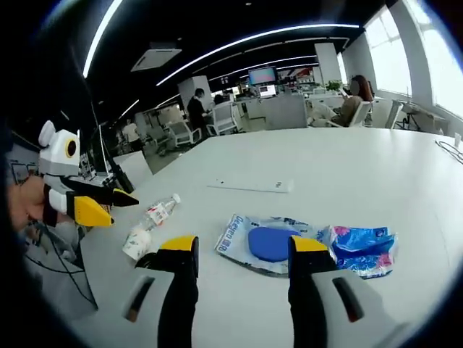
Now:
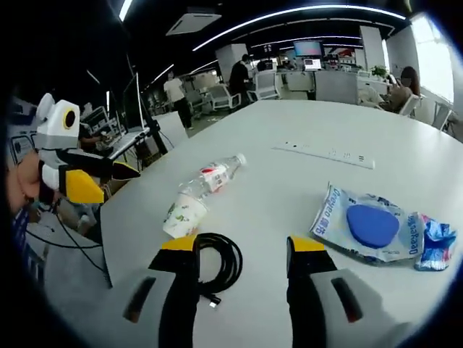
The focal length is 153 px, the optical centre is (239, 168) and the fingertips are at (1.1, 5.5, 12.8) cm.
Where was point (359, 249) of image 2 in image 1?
[253, 263]
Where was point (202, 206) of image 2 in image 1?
[148, 235]
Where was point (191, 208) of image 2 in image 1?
[138, 236]
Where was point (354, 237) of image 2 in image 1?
[252, 253]
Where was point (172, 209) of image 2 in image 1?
[128, 237]
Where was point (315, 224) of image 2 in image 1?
[218, 244]
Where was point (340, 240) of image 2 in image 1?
[238, 255]
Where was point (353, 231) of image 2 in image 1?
[251, 249]
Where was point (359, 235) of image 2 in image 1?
[255, 251]
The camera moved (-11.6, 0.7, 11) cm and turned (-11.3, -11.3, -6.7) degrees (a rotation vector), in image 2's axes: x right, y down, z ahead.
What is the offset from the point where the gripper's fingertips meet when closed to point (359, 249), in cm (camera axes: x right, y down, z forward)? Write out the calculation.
Match in image 1: (253, 263)
Lens distortion: too large to triangulate
Estimated depth ≈ 14.6 cm
Right of the camera ≈ 17.4 cm
Down from the camera ≈ 11.8 cm
Offset = (right, down, depth) - fingertips = (17.4, 11.8, 14.6) - (1.1, 5.5, 12.8) = (16.3, 6.3, 1.8) cm
Between the fingers? no
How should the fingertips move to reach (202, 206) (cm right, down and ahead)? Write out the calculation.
Match in image 1: (148, 235)
Lens distortion: too large to triangulate
Estimated depth ≈ 26.6 cm
Right of the camera ≈ -6.8 cm
Down from the camera ≈ 7.0 cm
Offset = (right, down, depth) - fingertips = (-6.8, 7.0, 26.6) - (1.1, 5.5, 12.8) = (-7.9, 1.5, 13.8) cm
Between the fingers? no
